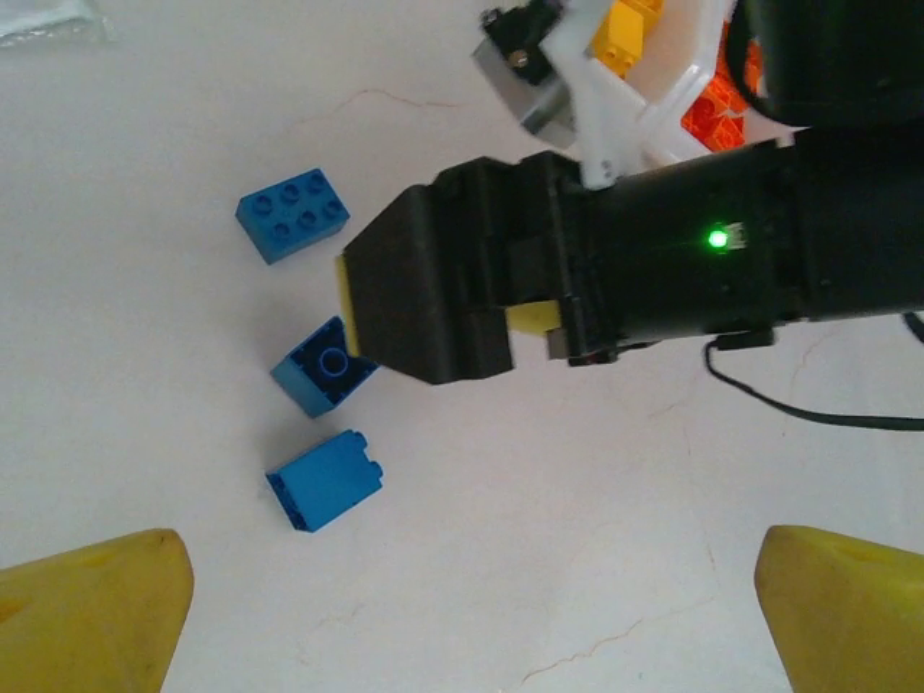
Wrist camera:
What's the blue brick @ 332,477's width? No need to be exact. approximately 0.03 m
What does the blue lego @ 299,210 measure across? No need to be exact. approximately 0.03 m
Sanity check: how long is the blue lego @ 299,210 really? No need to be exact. approximately 0.05 m
